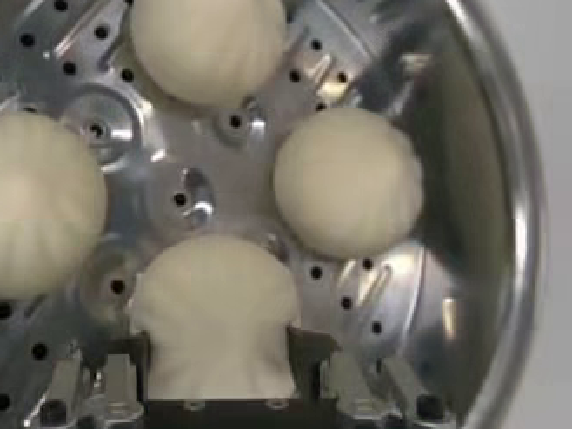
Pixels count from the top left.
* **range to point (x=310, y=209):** 263 millimeters
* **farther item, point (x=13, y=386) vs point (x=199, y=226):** point (x=199, y=226)
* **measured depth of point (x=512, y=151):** 274 millimeters
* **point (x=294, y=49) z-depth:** 304 millimeters
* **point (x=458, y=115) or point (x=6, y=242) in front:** point (x=6, y=242)
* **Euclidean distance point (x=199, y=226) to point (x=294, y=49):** 108 millimeters
